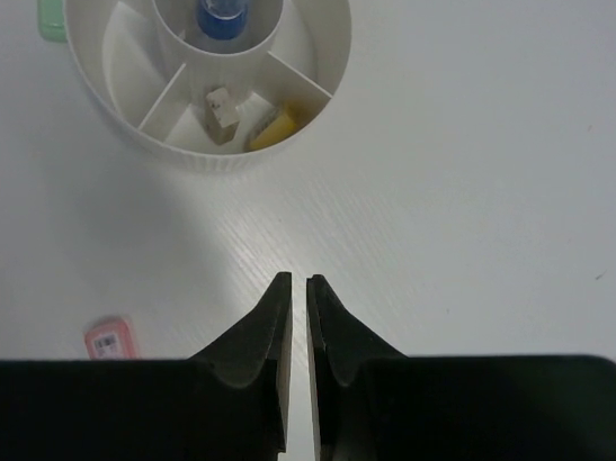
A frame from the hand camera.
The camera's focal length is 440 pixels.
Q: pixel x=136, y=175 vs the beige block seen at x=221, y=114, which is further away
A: Pixel x=136, y=175 lies farther out.
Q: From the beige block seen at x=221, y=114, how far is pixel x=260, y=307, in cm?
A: Approximately 16.9 cm.
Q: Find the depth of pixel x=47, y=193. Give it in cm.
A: 28.8 cm from the camera.
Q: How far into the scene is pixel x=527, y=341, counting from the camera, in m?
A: It's 0.372 m away.
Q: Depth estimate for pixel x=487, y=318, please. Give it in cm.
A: Roughly 36.3 cm.
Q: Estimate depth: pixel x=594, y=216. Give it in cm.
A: Roughly 39.0 cm from the viewpoint.
